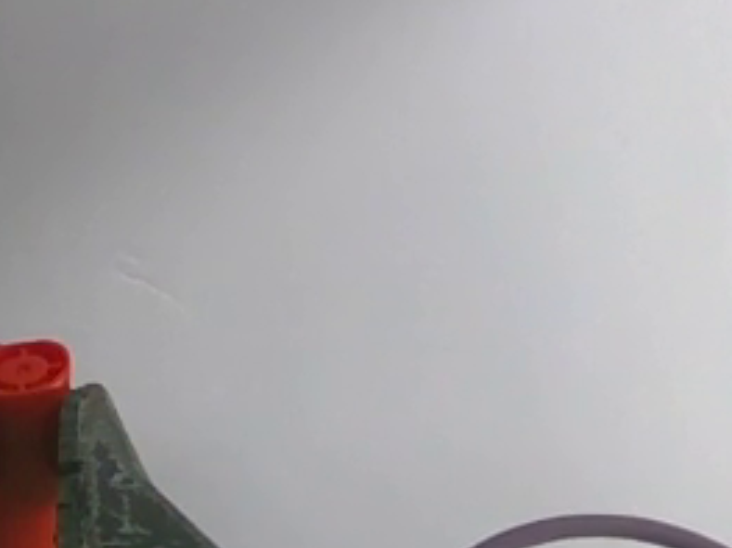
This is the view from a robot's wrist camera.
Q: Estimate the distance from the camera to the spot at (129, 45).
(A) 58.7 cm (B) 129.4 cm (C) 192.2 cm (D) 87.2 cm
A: D
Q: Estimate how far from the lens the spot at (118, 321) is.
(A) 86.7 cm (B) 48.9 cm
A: A
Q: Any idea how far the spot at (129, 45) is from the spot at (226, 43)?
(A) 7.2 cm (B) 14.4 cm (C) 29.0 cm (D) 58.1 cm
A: A
